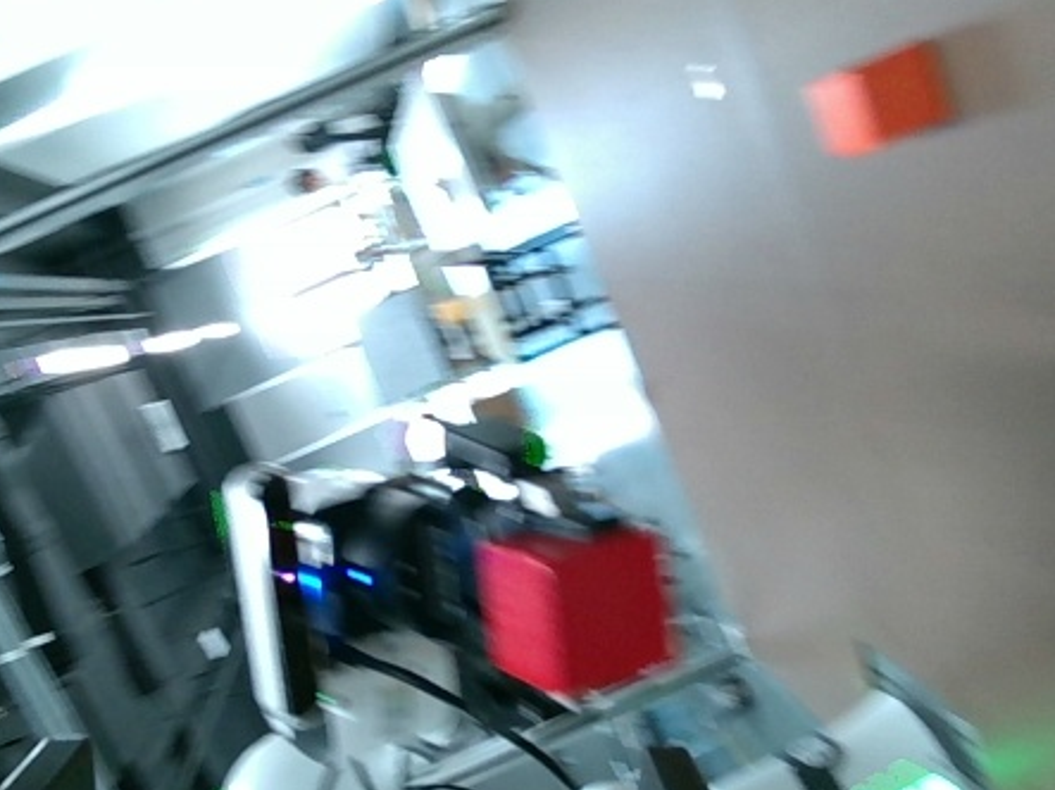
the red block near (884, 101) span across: 0.05 metres
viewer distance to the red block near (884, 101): 0.55 metres
